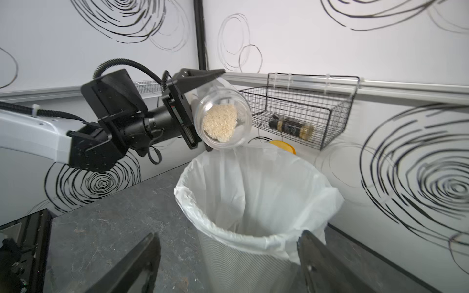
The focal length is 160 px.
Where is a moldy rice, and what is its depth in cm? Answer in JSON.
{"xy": [220, 123], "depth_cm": 22.6}
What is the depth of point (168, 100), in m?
0.25
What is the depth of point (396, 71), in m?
0.36
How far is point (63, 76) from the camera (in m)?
0.54
